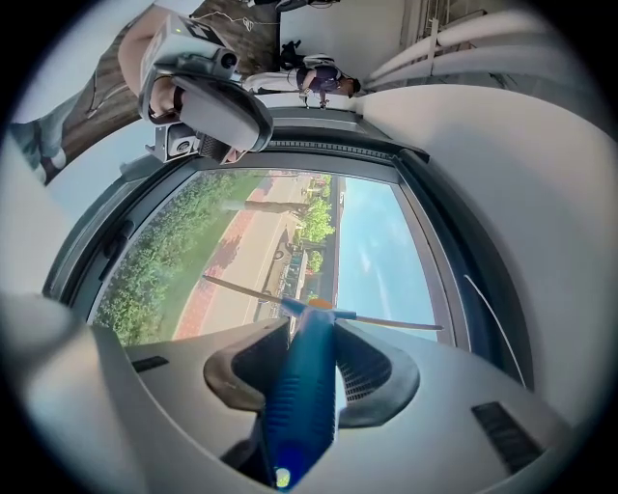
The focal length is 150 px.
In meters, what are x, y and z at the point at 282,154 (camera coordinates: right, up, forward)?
(-0.089, 0.287, 0.399)

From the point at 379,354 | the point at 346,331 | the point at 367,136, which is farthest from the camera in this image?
the point at 367,136

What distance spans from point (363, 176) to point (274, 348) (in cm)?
48.1

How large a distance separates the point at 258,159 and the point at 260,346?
0.51m

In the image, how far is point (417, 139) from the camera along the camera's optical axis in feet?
1.32

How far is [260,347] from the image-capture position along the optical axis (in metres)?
0.07

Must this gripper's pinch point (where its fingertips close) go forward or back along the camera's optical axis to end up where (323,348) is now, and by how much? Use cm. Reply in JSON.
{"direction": "back", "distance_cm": 2.2}

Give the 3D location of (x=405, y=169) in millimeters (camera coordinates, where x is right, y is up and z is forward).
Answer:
(232, 196, 299)

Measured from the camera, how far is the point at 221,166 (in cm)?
43.7

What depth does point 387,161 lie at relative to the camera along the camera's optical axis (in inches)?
14.62

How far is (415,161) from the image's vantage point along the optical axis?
0.971 feet

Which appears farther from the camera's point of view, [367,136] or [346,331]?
[367,136]

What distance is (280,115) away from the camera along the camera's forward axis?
1.61m

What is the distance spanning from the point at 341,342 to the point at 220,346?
0.07 m

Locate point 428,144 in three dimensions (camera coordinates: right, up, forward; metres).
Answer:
(0.390, 0.348, 0.346)

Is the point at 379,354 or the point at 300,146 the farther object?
the point at 300,146

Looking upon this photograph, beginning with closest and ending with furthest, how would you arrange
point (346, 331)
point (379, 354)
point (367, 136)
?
point (379, 354) → point (346, 331) → point (367, 136)

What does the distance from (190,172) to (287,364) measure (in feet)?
2.18

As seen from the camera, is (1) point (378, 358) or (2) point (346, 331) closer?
(1) point (378, 358)

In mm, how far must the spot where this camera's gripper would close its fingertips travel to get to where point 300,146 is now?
451

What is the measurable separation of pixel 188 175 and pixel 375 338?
2.238 feet

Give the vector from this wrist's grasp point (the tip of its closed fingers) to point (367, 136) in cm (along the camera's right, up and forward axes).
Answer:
(17.7, 39.2, 25.6)

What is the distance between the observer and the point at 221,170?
1.476ft

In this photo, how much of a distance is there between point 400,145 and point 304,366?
557 mm

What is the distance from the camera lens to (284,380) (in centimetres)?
6.3

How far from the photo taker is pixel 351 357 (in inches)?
2.94
